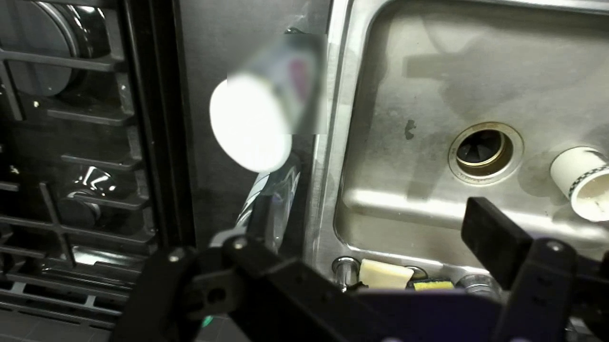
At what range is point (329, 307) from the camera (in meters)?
0.08

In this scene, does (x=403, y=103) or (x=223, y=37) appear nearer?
(x=223, y=37)

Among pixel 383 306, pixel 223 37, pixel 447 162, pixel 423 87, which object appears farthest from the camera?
pixel 447 162

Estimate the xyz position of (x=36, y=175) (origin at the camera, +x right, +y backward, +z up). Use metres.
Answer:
(-0.397, -0.518, -0.007)

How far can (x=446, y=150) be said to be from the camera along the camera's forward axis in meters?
0.59

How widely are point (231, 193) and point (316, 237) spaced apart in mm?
148

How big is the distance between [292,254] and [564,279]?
51.0 centimetres

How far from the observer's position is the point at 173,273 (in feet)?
0.32

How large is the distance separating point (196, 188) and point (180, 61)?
0.19 meters

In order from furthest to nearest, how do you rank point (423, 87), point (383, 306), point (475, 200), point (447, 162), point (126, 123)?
point (447, 162) > point (423, 87) > point (126, 123) > point (475, 200) > point (383, 306)

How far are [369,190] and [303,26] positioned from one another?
33.3cm

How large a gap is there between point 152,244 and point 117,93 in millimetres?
206

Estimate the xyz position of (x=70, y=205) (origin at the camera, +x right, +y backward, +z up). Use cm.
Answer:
(-32.6, -48.5, -4.8)

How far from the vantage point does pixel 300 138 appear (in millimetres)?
471

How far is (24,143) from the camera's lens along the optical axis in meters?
0.49

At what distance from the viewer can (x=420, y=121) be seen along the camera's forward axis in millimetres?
568

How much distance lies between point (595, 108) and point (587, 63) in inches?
2.90

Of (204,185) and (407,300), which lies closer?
(407,300)

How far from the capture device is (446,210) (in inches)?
24.62

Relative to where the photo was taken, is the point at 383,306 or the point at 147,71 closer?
the point at 383,306

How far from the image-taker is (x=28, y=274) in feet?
1.79

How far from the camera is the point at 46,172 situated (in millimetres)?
514

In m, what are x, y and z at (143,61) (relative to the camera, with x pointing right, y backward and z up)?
(-0.175, -0.380, 0.120)
